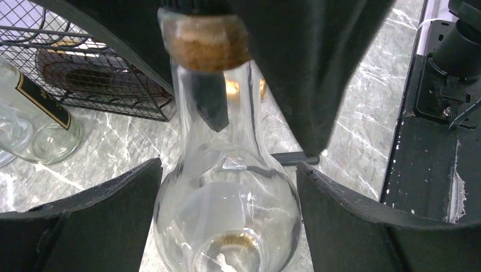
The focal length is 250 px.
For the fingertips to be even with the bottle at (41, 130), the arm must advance 10.8 centimetres.
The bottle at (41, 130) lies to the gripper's left.
